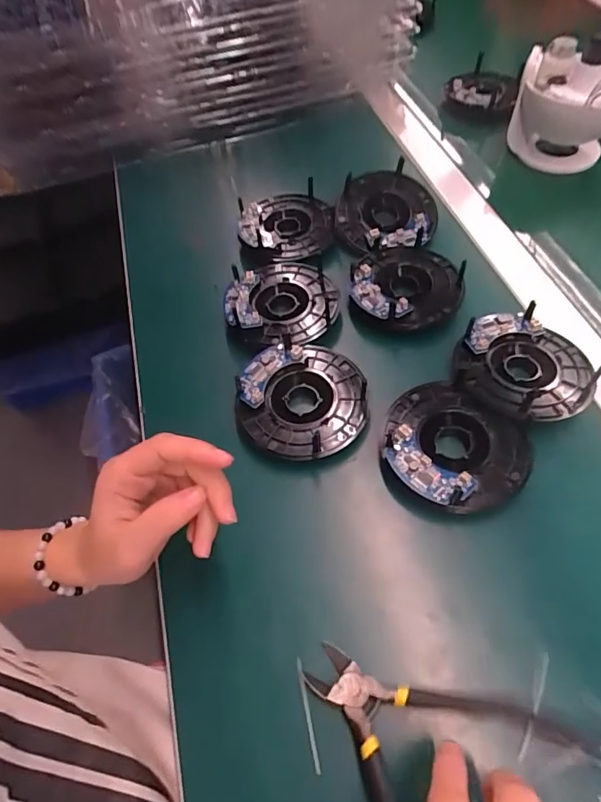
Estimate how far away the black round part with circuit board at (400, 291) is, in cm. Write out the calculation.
Endpoints: (349, 291), (464, 291)
Real size ~ 10.4 cm
Size in pixels = 464 - 349 = 115 px
Focal length ~ 470 px
Depth = focal length * real size / size in pixels = 470 * 10.4 / 115 = 42.5 cm
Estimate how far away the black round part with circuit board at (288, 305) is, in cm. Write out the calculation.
Endpoints: (223, 304), (339, 304)
Real size ~ 10.2 cm
Size in pixels = 339 - 223 = 116 px
Depth = focal length * real size / size in pixels = 470 * 10.2 / 116 = 41.3 cm
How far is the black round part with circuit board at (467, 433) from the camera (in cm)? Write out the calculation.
Endpoints: (390, 407), (522, 488)
Real size ~ 10.9 cm
Size in pixels = sqrt((522 - 390)**2 + (488 - 407)**2) = 155 px
Depth = focal length * real size / size in pixels = 470 * 10.9 / 155 = 33.1 cm
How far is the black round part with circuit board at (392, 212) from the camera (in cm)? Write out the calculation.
Endpoints: (334, 208), (437, 209)
Real size ~ 10.2 cm
Size in pixels = sqrt((437 - 334)**2 + (209 - 208)**2) = 103 px
Depth = focal length * real size / size in pixels = 470 * 10.2 / 103 = 46.5 cm
